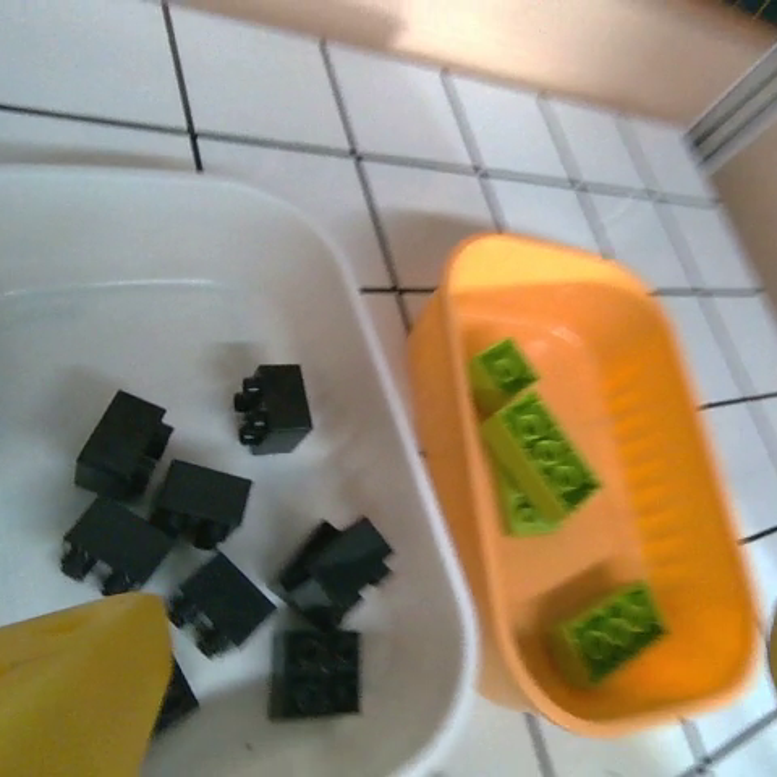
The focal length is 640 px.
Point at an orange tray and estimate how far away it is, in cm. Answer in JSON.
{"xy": [679, 470], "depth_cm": 36.9}
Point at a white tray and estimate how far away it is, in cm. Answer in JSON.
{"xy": [138, 275], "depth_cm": 28.8}
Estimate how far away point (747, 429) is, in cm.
49.9
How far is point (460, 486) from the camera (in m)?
0.278
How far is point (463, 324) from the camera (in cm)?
38.2
